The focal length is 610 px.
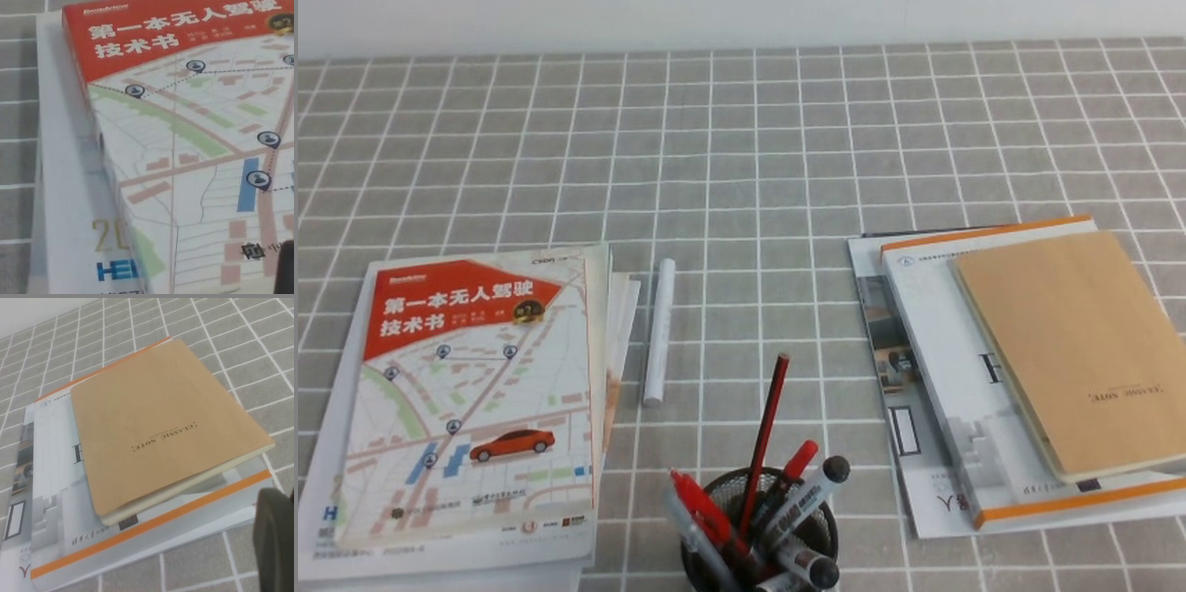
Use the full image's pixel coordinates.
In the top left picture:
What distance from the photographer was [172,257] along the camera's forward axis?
23.9cm

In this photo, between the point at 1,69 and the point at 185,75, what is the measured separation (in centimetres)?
14.1

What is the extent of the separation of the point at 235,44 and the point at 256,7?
45mm

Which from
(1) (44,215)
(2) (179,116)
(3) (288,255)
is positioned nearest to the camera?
(3) (288,255)

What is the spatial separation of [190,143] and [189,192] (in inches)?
1.29

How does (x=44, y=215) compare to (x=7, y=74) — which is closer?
(x=44, y=215)

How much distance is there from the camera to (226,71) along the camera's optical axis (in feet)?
1.11

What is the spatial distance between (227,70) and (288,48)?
0.135 feet

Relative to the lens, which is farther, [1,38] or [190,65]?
[1,38]

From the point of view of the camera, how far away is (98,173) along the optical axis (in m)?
0.30

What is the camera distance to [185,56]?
353mm

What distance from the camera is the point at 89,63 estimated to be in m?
0.35

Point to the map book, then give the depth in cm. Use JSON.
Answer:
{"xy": [226, 128], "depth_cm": 30.1}

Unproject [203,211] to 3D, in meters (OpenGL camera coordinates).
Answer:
(0.023, -0.027, -0.258)

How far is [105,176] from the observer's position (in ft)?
0.98

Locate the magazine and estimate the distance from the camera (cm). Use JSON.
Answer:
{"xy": [68, 240], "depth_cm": 26.8}

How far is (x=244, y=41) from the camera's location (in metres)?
0.36

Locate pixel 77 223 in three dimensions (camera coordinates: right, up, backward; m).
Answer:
(-0.031, -0.035, -0.276)

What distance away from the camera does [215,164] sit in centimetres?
28.1
